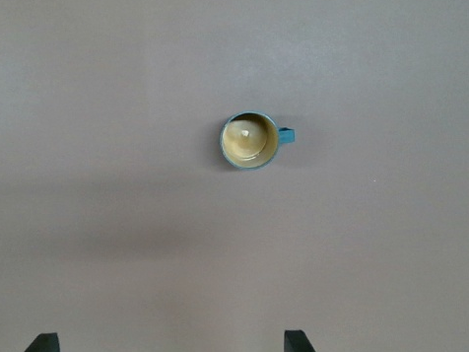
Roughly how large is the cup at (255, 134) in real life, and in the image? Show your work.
True size ~ 9.3 cm
Edge pixels: (227, 160), (272, 119)
Size in pixels = sqrt((272 - 227)**2 + (160 - 119)**2) = 61 px
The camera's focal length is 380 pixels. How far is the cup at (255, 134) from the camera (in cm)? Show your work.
Depth = focal length * true size / size in pixels = 380 * 9.3 / 61 = 57.9 cm
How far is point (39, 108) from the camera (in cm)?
62.9
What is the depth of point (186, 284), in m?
0.69
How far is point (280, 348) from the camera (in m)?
0.70
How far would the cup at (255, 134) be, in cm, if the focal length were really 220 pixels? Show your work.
Depth = focal length * true size / size in pixels = 220 * 9.3 / 61 = 33.5 cm
